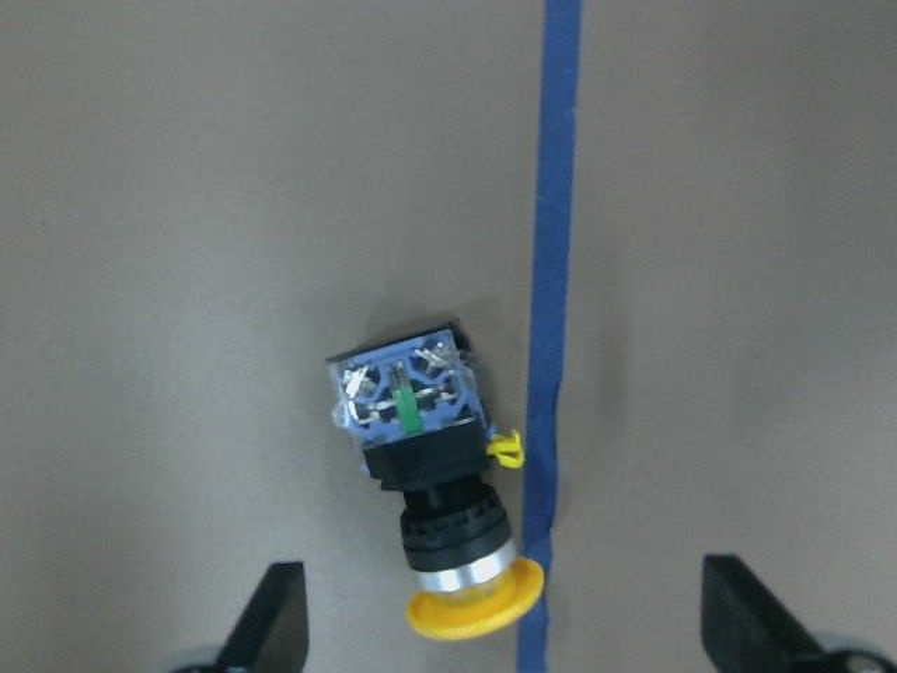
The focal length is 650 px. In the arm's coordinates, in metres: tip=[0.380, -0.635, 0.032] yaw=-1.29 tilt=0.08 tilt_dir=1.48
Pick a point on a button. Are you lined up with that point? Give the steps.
Button: at (419, 478)
Where the gripper would land: (499, 567)
Gap right in the image ≈ -0.019 m
Gap up in the image ≈ 0.023 m
Image right, in the arm's axes = (cos(yaw), sin(yaw)) = (cos(-1.29), sin(-1.29)) = (0.277, -0.961)
Image up, in the arm's axes = (-sin(yaw), cos(yaw)) = (0.961, 0.277)
Move = gap right · image right + gap up · image up = -0.019 · (0.277, -0.961) + 0.023 · (0.961, 0.277) = (0.017, 0.025) m
Goal = tip + move = (0.380, -0.635) + (0.017, 0.025) = (0.397, -0.610) m
Length of the move = √(0.017² + 0.025²) = 0.030 m
Lined up (within 0.02 m)? 0.030 ≥ 0.02, so no
